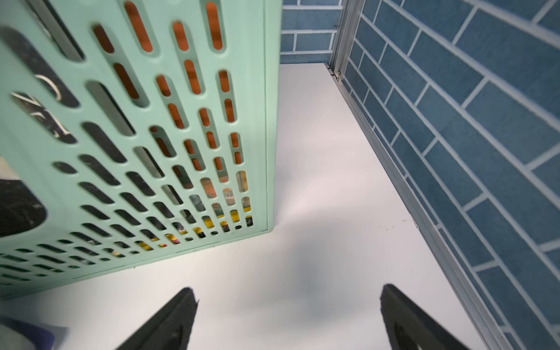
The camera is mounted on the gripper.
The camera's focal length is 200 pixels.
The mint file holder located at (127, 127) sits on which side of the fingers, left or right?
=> Left.
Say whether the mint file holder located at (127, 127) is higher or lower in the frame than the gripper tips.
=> Higher.
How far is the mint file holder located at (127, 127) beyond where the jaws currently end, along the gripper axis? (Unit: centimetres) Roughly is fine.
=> 3cm.
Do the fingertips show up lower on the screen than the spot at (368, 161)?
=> Yes.
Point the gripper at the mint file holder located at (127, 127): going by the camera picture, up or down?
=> Up.
